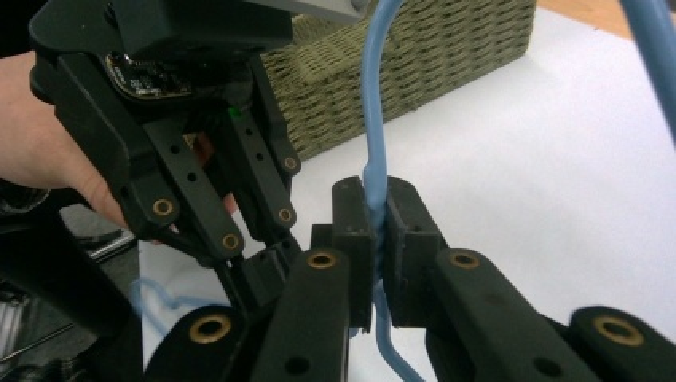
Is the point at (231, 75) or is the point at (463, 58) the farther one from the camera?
the point at (463, 58)
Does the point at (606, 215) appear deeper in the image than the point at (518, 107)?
no
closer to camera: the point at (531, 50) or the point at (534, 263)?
the point at (534, 263)
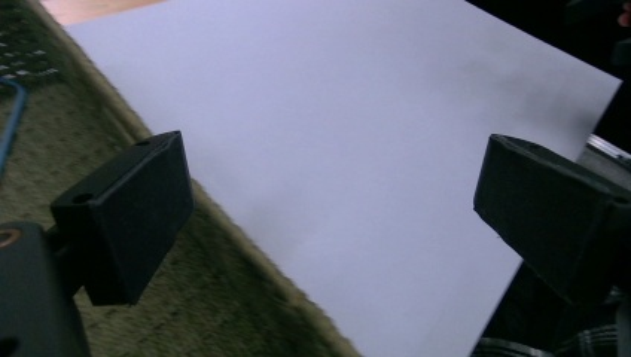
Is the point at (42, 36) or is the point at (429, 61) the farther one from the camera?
the point at (429, 61)
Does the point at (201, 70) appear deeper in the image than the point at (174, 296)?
yes
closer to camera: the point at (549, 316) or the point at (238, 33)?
the point at (549, 316)
